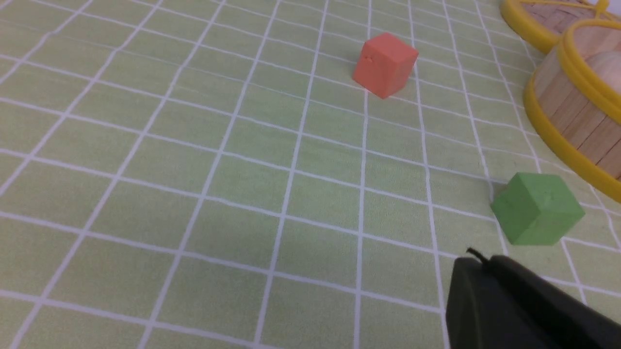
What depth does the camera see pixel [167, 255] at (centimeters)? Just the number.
21.7
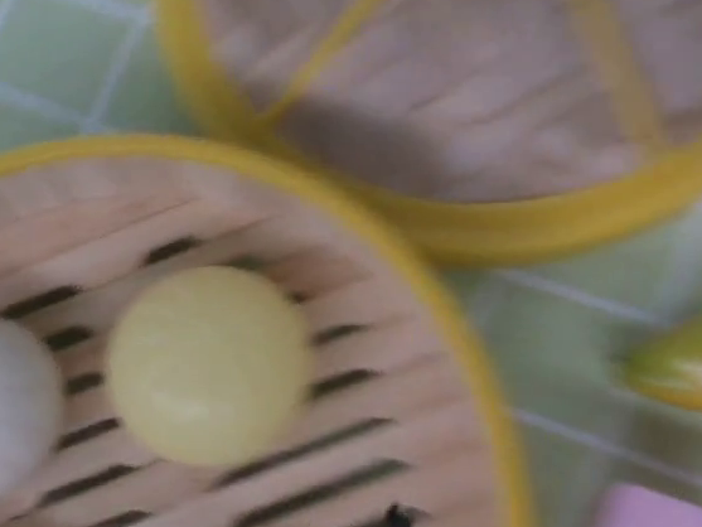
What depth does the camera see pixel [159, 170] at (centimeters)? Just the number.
31.7
